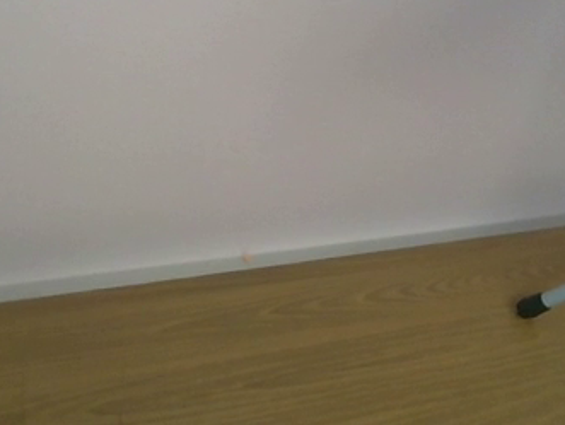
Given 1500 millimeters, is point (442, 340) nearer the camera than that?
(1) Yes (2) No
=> 1
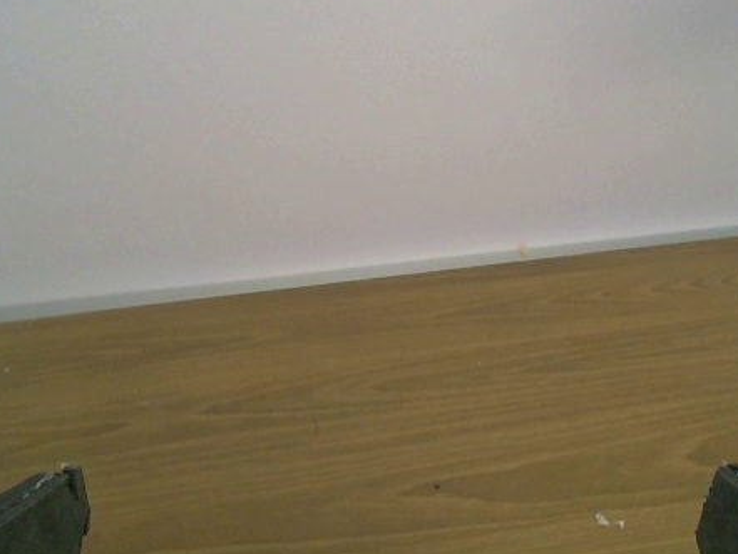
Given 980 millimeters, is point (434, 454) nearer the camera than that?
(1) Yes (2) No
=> 1
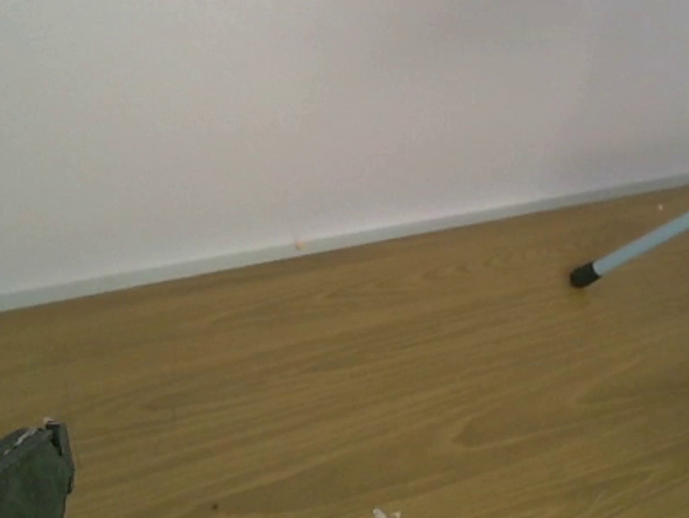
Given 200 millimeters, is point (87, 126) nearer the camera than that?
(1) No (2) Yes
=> 1
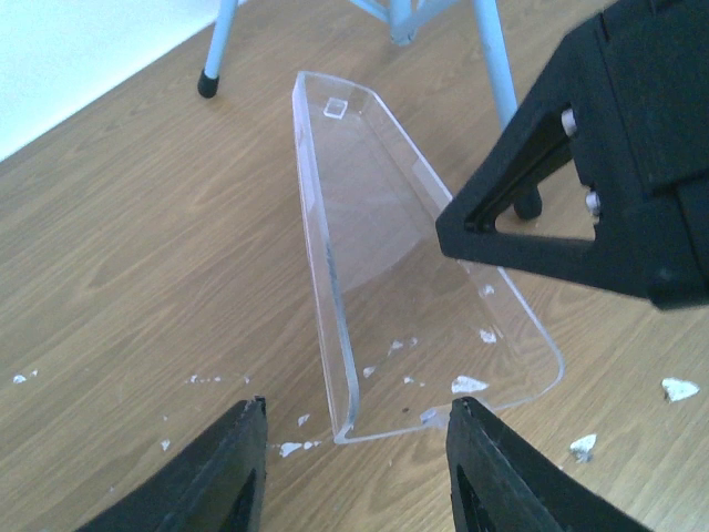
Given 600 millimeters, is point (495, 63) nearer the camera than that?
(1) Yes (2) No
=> 1
